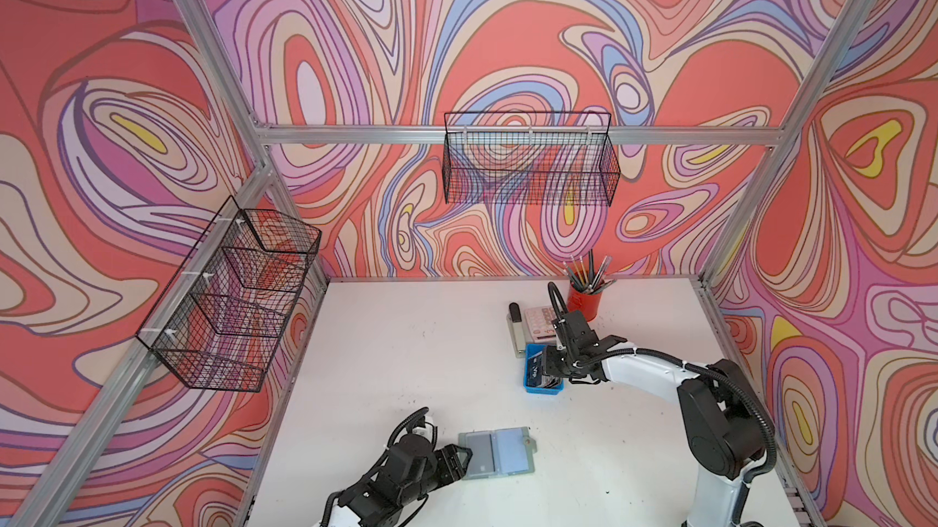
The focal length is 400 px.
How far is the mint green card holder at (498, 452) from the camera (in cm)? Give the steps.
True span ≈ 10.2 cm
Edge pixels: (497, 428), (500, 476)
Apparent span = √((500 - 497)² + (476 - 428)²) = 48 px
Depth = focal length × true span / apparent span = 400 × 10.2 / 48 = 85.0 cm
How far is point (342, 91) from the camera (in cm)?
87.4
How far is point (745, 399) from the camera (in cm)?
52.9
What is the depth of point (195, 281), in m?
0.700
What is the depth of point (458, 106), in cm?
90.7
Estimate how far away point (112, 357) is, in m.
0.595
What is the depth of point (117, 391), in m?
0.564
